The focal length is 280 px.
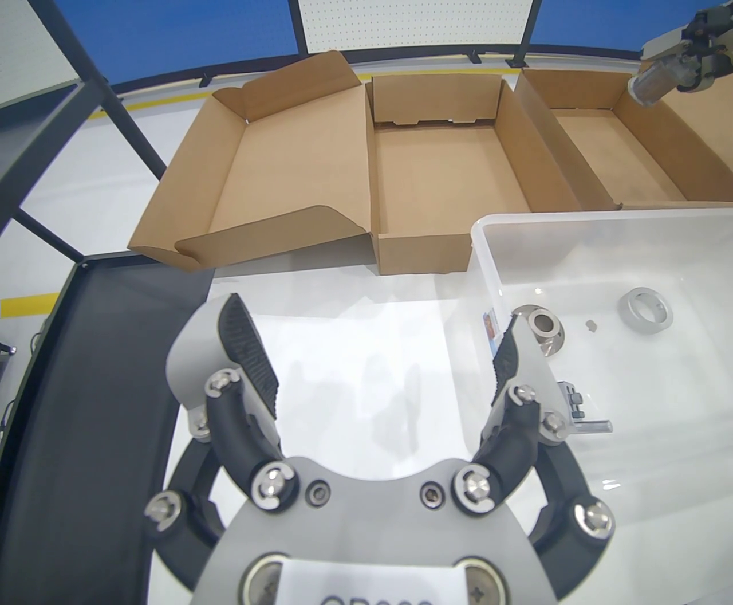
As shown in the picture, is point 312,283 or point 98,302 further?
point 98,302

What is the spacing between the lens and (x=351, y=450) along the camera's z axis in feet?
0.760

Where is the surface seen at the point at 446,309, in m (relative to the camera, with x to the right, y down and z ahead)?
(0.091, 0.005, 0.288)

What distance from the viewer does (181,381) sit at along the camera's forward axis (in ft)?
0.280

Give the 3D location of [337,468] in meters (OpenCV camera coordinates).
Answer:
(-0.019, 0.137, 0.226)

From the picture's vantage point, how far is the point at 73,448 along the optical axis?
35.3cm

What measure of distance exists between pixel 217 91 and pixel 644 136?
2.192ft

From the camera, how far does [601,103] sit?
442 mm

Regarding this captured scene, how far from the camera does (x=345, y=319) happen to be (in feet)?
0.942

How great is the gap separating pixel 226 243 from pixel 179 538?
9.65 inches

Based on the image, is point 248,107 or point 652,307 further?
point 248,107

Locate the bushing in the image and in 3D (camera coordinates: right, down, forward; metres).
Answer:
[543,330], at (0.177, 0.025, 0.261)

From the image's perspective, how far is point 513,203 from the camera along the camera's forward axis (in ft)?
1.144

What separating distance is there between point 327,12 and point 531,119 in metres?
1.333

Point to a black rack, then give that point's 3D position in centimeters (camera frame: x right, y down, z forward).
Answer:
(86,400), at (-41.3, 14.5, 38.6)

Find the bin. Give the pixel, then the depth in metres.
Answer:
(486, 252), 0.203 metres

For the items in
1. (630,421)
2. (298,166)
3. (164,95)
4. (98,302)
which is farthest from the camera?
(164,95)

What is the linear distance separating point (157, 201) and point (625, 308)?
523 millimetres

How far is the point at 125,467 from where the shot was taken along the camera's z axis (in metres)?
0.335

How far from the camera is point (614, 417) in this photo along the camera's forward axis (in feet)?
0.763
